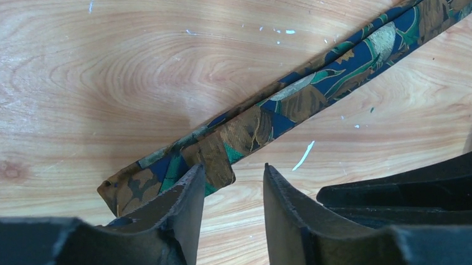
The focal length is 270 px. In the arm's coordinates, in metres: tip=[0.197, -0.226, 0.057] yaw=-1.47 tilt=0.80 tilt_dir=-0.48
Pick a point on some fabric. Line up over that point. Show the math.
Fabric: at (314, 86)
Going straight down, the gripper lands at: (215, 159)
Error right in the image ~ 0.088 m
Error up in the image ~ 0.042 m
Image right, in the arm's axes = (cos(yaw), sin(yaw)) = (cos(-1.47), sin(-1.47)) = (0.101, -0.995)
Image up, in the arm's axes = (-sin(yaw), cos(yaw)) = (0.995, 0.101)
Move = error right * image right + error up * image up = 0.088 * (0.101, -0.995) + 0.042 * (0.995, 0.101) = (0.051, -0.083) m
New position = tip + move = (0.197, -0.226) + (0.051, -0.083) = (0.248, -0.309) m
Length of the move = sqrt(0.051**2 + (-0.083)**2) = 0.097 m
Lined up to begin with (within 0.02 m)? 0.097 >= 0.02, so no
